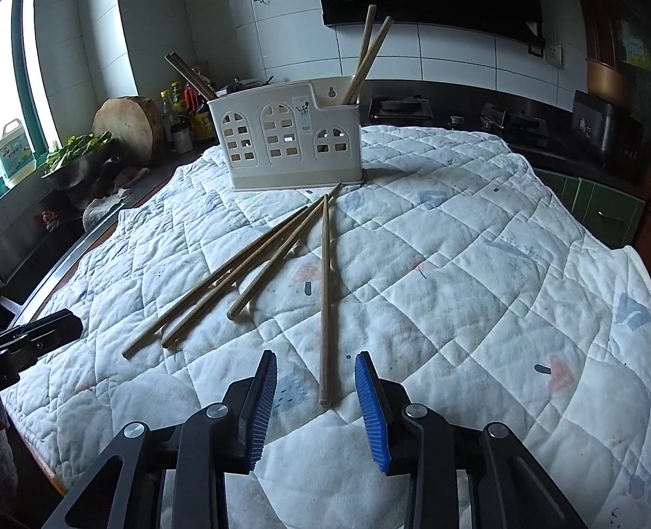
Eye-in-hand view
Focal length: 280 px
How long would a straight line from the white slotted utensil holder at <287, 138> to the stove at <399, 108> be, in millimeters?
~643 millimetres.

please estimate depth for the stove at <399, 108>
(in millimeters)
~788 millimetres.

What's the depth of the single chopstick at <325, 298> in this frame, in millimeters?
~204 millimetres.

Which of the spot at <450, 420> or the white slotted utensil holder at <287, 138> is the shorter distance from the camera?
The spot at <450, 420>.

I'm checking: the spot at <476, 214> further than 700 millimetres from the camera? Yes or no?
No.

How long would a straight line from the single chopstick at <325, 298> to the spot at <414, 342> be, in millimeters?
~72 millimetres.

How far is the spot at <304, 419> from the spot at <369, 319>, in millimeters?
~81 millimetres.

